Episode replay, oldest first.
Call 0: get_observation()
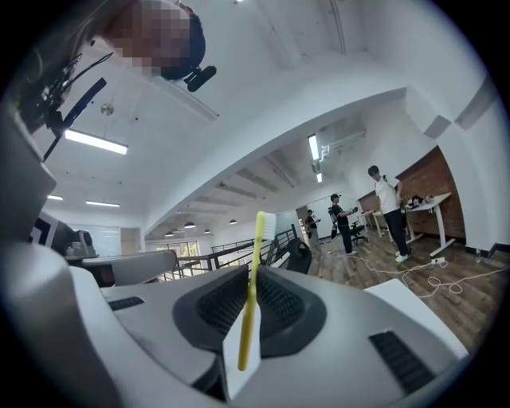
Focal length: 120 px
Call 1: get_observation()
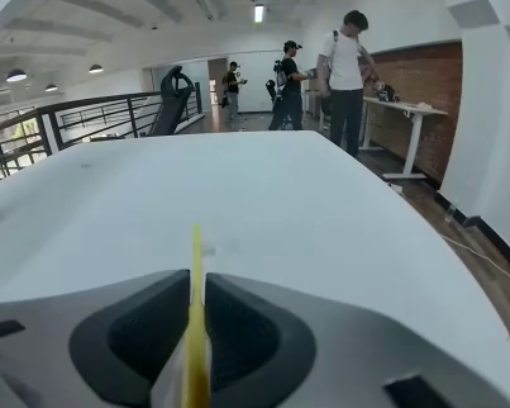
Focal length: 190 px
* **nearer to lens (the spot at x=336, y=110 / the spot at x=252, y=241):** The spot at x=252, y=241.
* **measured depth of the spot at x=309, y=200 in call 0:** 5.09 m.
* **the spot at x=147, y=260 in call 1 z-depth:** 0.13 m.
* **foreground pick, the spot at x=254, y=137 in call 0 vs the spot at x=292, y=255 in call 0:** The spot at x=292, y=255 in call 0.
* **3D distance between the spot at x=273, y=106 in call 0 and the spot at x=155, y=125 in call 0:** 2.10 m.
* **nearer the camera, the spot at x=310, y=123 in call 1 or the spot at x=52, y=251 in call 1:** The spot at x=52, y=251 in call 1.
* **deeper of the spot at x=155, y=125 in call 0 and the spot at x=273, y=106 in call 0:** The spot at x=155, y=125 in call 0.
